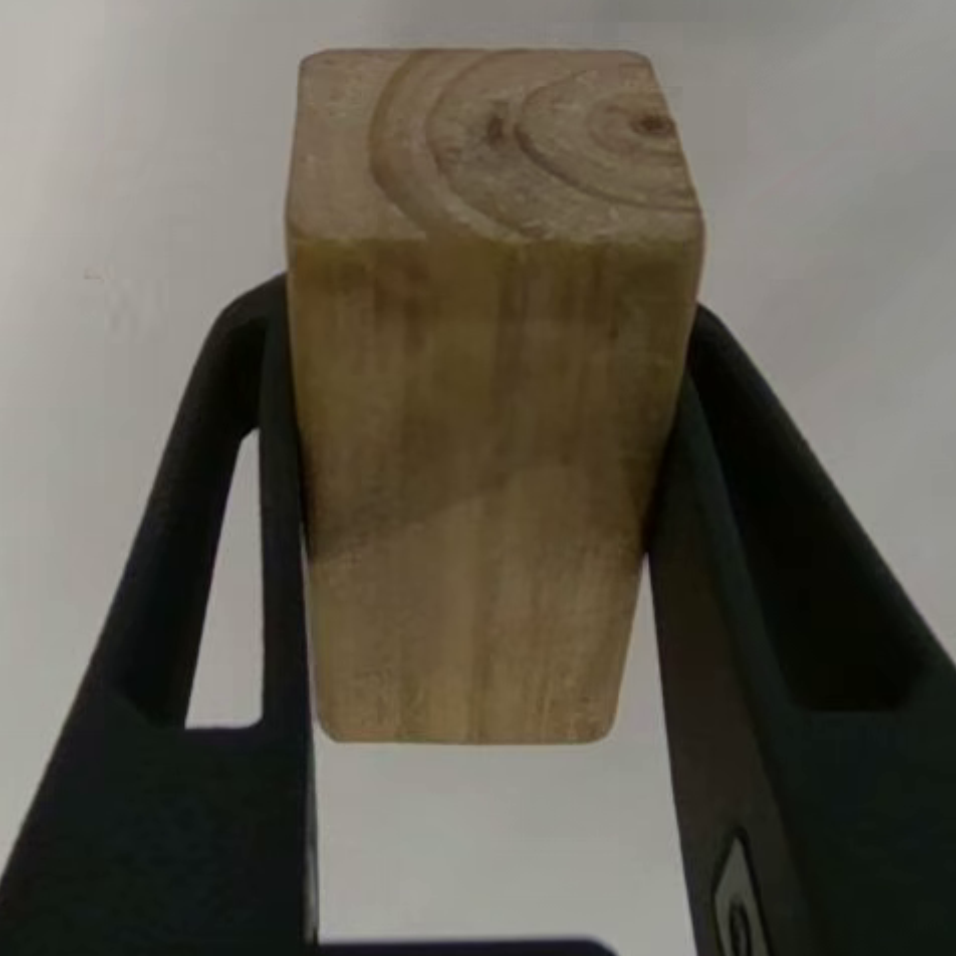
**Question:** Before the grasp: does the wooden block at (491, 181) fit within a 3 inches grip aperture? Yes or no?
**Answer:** Yes

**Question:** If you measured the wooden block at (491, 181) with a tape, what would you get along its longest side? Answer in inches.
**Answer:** 2.4 inches

